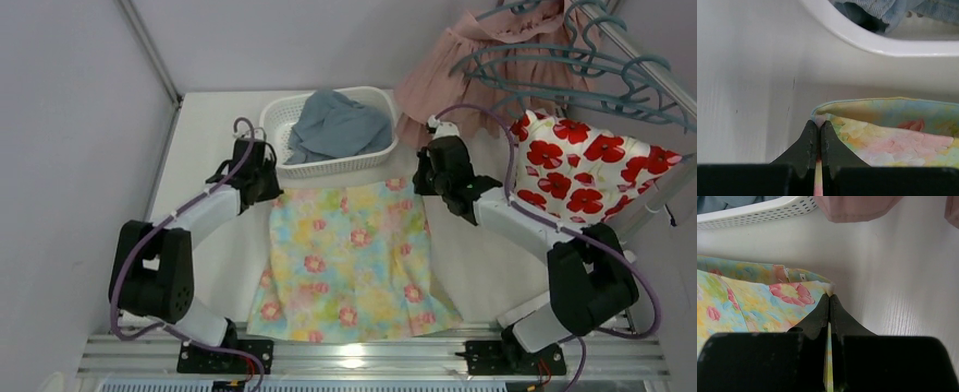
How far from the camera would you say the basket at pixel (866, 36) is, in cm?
12.5 cm
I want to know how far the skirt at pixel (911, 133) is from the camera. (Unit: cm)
16.1 cm
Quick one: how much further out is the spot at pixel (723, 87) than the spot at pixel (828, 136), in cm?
7.4 cm
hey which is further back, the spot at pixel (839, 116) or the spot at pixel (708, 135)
the spot at pixel (708, 135)
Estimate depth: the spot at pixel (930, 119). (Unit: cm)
17.6 cm
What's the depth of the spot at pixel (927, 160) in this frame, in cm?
16.8 cm
